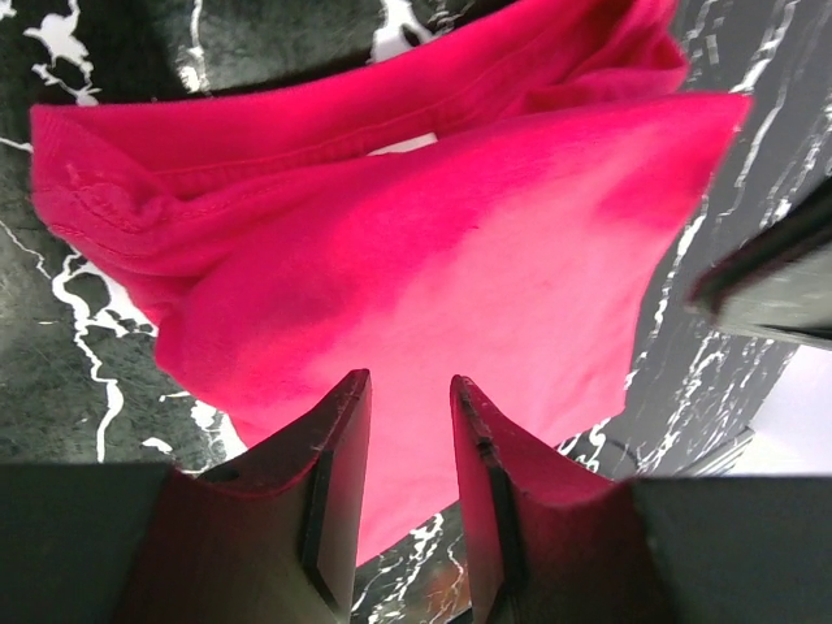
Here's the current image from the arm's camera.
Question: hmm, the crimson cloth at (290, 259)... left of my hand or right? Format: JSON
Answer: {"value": "left"}

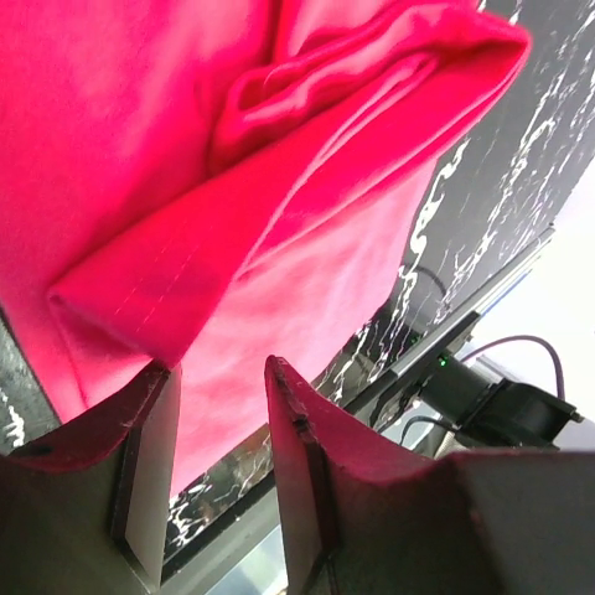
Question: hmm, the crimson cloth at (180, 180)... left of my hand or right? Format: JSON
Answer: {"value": "left"}

